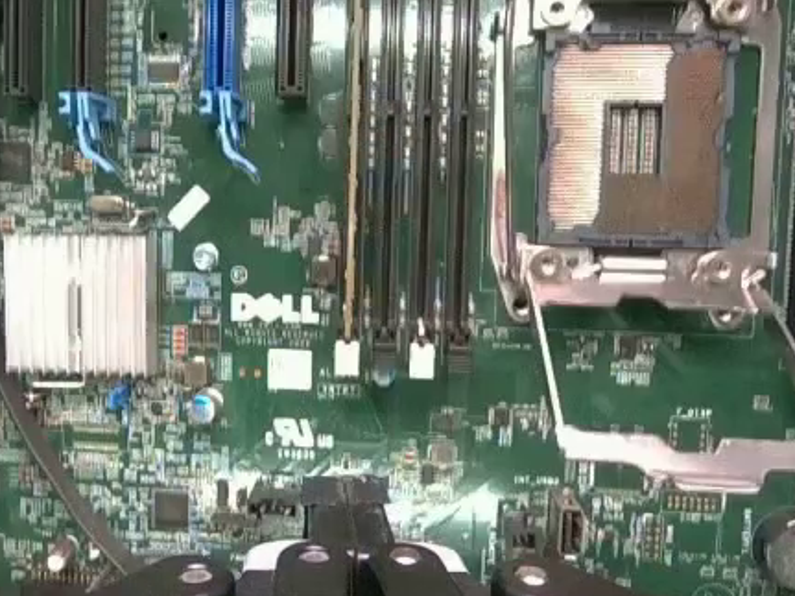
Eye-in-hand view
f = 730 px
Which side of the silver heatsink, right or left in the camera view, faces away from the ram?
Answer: left
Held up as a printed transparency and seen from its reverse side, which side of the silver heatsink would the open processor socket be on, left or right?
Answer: left
